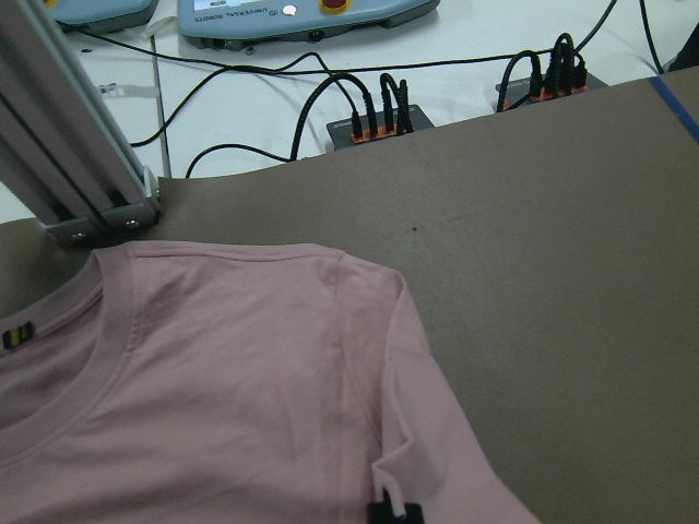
- If I'm looking through this camera, how far away is the point at (119, 490)?
- 10 in
- The point at (459, 201) is how far from the camera?
- 13 in
- Under 6 in from the camera, the point at (279, 399)?
- Nope
